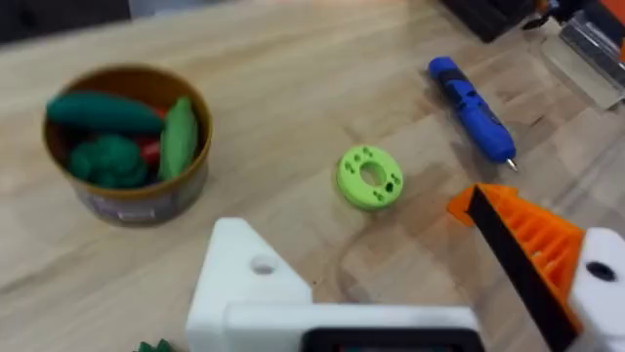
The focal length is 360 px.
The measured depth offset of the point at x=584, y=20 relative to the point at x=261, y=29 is 12 centimeters.
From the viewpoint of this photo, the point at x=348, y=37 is 61 centimeters away.
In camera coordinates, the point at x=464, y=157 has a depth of 55 centimeters.
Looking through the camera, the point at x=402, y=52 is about 63 centimeters away.
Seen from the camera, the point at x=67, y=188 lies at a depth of 38 centimeters.
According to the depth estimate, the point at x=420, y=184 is 50 centimeters from the camera.
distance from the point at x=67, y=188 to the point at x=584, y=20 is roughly 90 centimeters
